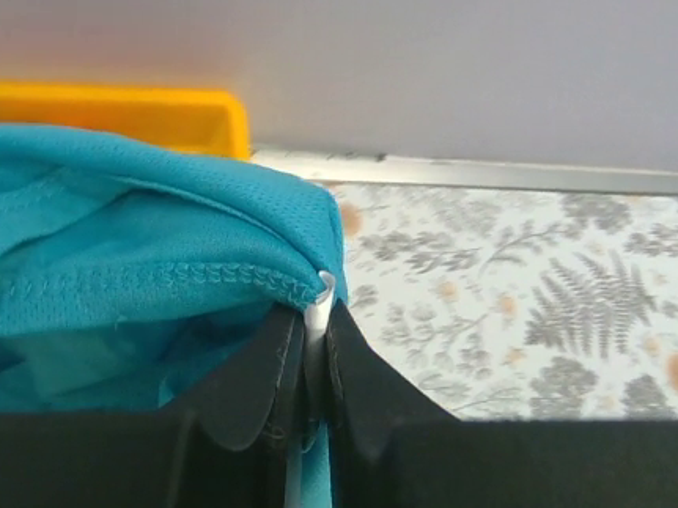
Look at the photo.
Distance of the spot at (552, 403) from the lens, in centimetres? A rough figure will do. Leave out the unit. 53
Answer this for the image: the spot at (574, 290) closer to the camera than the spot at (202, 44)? nope
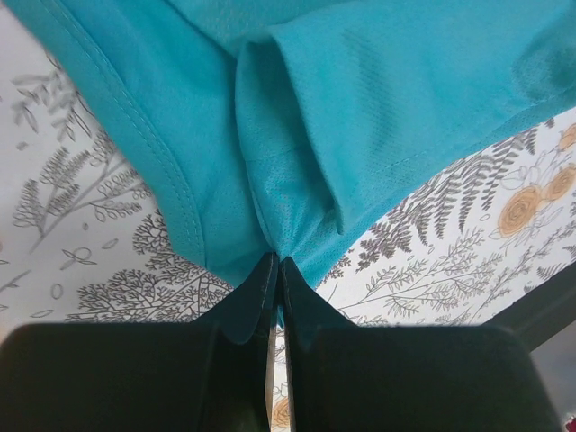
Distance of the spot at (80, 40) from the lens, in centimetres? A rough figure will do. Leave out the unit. 10
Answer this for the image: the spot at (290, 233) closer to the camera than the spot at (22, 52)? nope
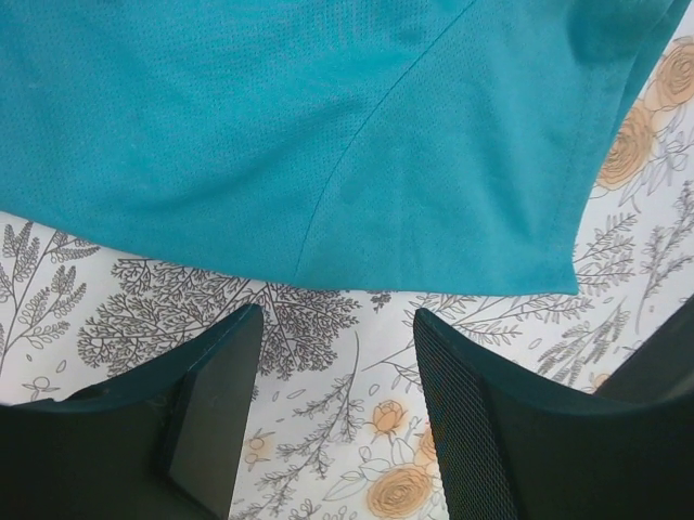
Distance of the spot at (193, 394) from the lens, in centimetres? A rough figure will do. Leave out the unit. 8
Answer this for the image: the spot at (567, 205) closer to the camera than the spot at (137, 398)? nope
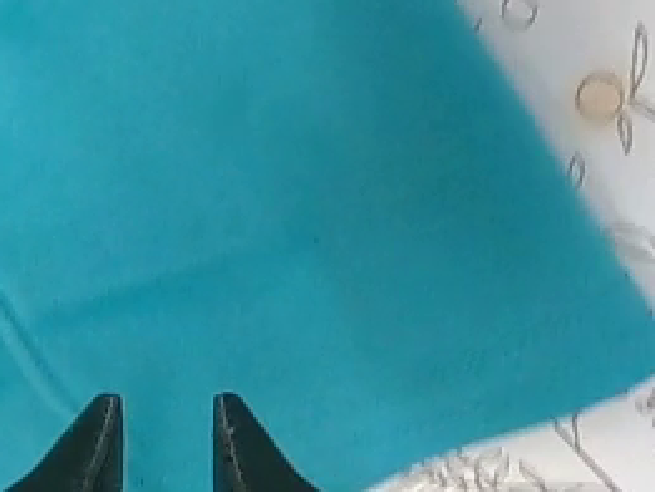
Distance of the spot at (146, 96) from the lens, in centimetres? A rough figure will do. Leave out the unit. 20
